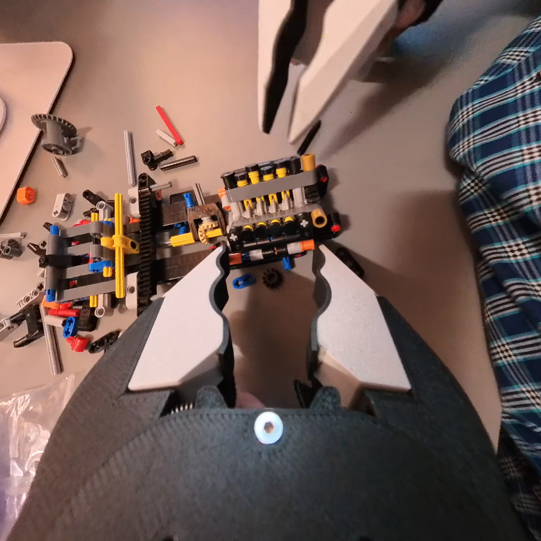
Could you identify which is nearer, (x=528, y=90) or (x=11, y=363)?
(x=528, y=90)

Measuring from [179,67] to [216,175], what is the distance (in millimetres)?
126

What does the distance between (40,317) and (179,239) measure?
127 millimetres

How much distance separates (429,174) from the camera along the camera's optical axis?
0.498 ft

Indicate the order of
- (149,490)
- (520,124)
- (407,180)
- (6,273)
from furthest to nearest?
(6,273) > (407,180) > (520,124) > (149,490)

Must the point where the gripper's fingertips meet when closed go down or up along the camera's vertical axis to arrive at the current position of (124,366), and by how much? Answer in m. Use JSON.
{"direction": "down", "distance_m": 0.043}

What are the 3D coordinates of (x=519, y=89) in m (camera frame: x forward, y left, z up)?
(0.103, -0.113, 0.082)

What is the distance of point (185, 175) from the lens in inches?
7.24

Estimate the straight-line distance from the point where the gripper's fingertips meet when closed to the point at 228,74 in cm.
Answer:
16.8

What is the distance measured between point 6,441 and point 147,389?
7.74 inches

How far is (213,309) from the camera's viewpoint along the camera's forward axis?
86 millimetres

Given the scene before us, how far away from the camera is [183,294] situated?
9.3 cm

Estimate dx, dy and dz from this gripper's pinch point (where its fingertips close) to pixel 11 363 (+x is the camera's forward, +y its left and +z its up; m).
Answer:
(0.020, 0.196, -0.086)

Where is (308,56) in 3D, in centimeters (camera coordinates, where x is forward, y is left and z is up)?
(13.0, -2.2, 12.2)

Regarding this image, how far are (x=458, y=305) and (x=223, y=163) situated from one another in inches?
7.41

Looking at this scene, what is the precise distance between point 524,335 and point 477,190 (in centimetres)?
7.6

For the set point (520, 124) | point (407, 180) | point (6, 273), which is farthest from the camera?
point (6, 273)

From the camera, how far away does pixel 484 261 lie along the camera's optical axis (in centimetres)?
13.1

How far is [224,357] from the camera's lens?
7.2 centimetres

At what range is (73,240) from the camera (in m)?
0.169

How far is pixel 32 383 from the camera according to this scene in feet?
0.548

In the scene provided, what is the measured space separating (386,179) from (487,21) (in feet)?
0.486

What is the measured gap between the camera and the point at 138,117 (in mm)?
206

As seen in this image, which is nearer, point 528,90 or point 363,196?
point 528,90

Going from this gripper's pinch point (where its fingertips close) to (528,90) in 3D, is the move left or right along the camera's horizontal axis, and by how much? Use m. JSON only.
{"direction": "right", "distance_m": 0.113}

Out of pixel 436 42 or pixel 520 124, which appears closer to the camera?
pixel 520 124

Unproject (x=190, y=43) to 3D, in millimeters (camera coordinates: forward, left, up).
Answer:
(216, 76, 216)
